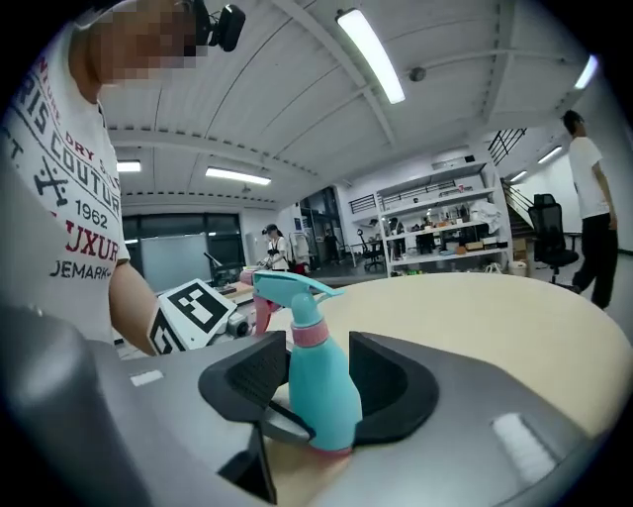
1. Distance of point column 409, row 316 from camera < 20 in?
Yes.
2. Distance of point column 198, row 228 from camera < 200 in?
Yes.
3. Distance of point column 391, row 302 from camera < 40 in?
Yes.
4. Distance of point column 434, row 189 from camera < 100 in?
No.
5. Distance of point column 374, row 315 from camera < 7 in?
No.
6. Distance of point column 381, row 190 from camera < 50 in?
No.
